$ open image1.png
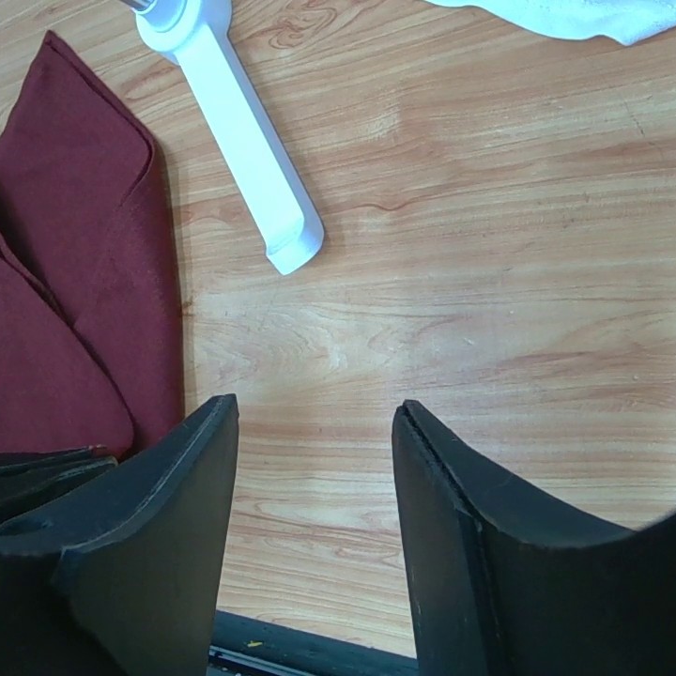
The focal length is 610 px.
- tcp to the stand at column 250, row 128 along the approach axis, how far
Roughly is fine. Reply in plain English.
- 23 centimeters ahead.
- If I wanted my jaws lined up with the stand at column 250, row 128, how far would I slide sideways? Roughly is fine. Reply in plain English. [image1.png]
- Roughly 4 centimeters left.
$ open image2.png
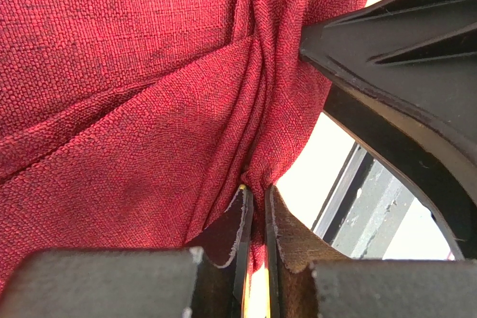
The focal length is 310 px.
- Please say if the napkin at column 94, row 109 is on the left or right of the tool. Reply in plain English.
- The answer is left.
